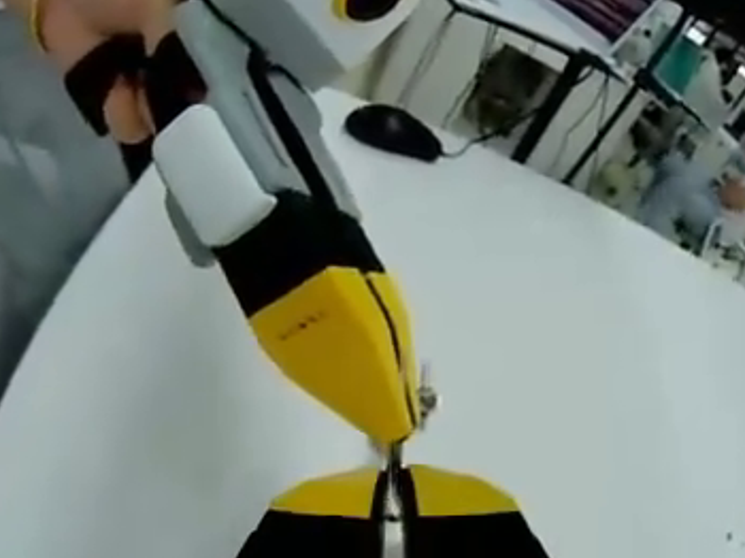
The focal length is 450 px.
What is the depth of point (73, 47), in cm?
12.2
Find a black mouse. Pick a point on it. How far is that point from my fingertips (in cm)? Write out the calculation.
Where the fingertips would meet: at (394, 475), depth ≈ 12.5 cm
Black mouse: at (382, 126), depth ≈ 45.8 cm
Ahead = object depth - fingertip depth = 45.8 - 12.5 = 33.3 cm
Right of the fingertips ≈ -0.3 cm
Down from the fingertips ≈ -21.2 cm
Total distance = sqrt(ahead^2 + right^2 + down^2) = sqrt(33.3^2 + (-0.3)^2 + (-21.2)^2) = 39.5 cm
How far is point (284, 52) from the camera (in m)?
0.14
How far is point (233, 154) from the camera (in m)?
0.10
